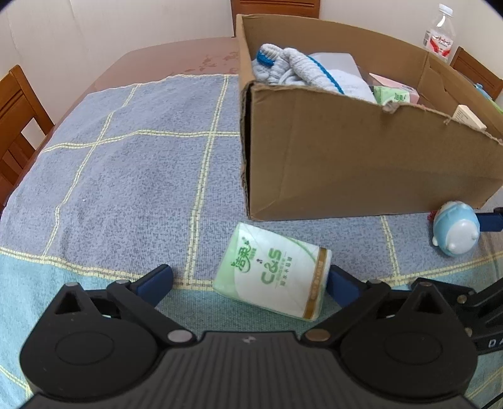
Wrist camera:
Estimate the physical length of the green-and-white wrapped tissue pack from the picture. [cm] Roughly is fine.
Approx. 6cm
Give me the width of the green-and-white wrapped tissue pack, please. [cm] Roughly is fine.
Approx. 4cm
At what distance from the camera does the green-and-white wrapped tissue pack appear (cm)? Roughly is fine.
Approx. 13cm
From where the camera stands, is the blue checked cloth or the open brown cardboard box closer?
The open brown cardboard box
